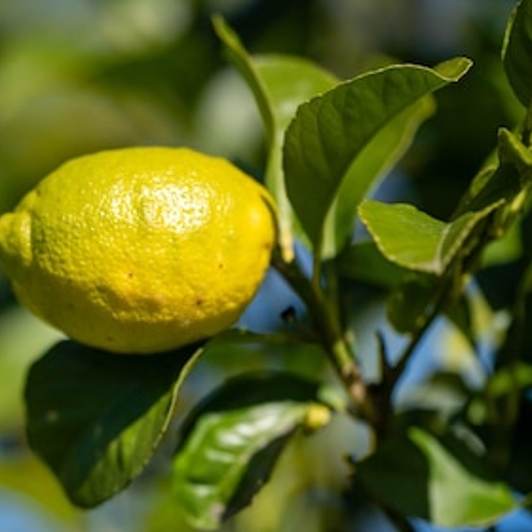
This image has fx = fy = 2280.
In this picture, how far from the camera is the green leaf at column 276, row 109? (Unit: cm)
That's 73.8 cm.
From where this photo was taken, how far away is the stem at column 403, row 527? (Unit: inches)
Close to 27.8 in.
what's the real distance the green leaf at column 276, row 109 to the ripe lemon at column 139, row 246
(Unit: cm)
Somewhere around 10.9 cm.
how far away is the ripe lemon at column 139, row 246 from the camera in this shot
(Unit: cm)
Looks like 65.2 cm.
